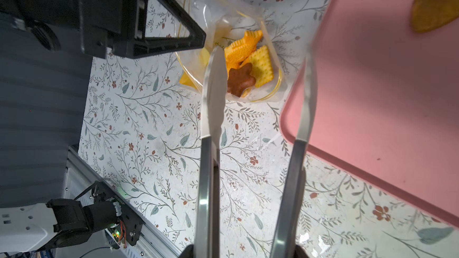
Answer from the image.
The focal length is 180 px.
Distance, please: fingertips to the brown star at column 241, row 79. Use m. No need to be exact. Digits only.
0.21

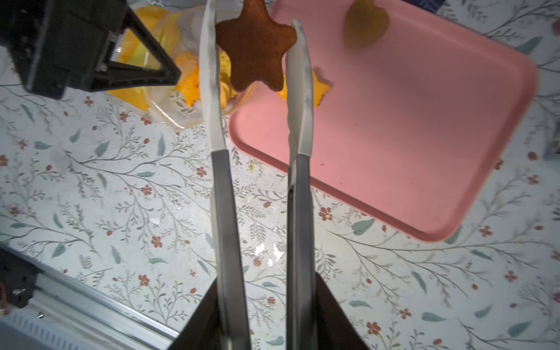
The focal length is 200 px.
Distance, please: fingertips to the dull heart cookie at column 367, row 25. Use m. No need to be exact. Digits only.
0.27

